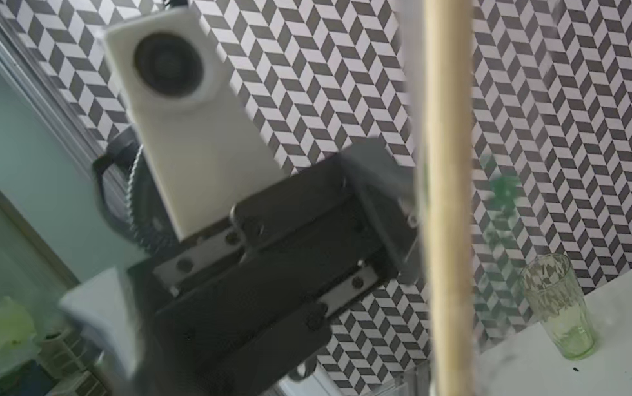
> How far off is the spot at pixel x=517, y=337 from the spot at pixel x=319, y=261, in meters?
About 0.623 meters
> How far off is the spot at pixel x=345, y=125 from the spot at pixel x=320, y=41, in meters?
About 0.122 meters
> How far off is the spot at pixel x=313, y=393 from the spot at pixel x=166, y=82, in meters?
About 0.422 meters
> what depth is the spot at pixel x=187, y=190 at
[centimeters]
About 19.6 centimeters
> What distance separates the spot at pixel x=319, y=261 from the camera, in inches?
About 7.8 inches
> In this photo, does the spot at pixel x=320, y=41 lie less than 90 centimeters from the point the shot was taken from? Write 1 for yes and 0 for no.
1
